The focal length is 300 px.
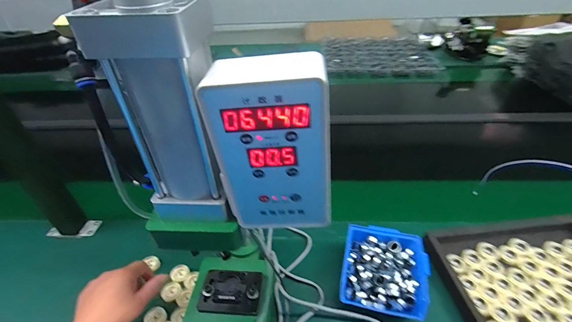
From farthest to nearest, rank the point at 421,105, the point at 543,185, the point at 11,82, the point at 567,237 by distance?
1. the point at 421,105
2. the point at 11,82
3. the point at 543,185
4. the point at 567,237

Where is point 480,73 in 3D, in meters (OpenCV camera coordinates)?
(0.883, -0.395, 1.342)

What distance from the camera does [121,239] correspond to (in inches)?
24.87

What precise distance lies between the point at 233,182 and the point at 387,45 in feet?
4.929

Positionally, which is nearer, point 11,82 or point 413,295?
point 413,295

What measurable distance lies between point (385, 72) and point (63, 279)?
124.1 centimetres

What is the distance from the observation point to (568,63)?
3.228ft

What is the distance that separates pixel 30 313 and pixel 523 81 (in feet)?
5.269

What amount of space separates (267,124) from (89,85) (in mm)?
140

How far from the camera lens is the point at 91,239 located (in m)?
0.619

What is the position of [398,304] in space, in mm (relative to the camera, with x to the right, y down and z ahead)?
(174, 222, 455)

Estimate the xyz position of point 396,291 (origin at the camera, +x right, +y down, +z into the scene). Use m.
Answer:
(0.169, 0.200, 0.453)

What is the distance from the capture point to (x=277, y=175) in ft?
0.812

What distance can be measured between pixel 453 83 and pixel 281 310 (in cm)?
141.9

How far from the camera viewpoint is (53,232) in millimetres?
619

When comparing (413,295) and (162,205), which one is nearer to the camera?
(162,205)

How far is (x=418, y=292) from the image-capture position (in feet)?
1.487

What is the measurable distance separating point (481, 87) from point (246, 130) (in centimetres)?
152.3

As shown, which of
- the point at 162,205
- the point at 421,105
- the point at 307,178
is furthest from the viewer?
the point at 421,105

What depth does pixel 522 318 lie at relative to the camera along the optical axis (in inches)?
17.63

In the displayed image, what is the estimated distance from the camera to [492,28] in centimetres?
125.0

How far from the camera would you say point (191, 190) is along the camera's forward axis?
0.286 meters
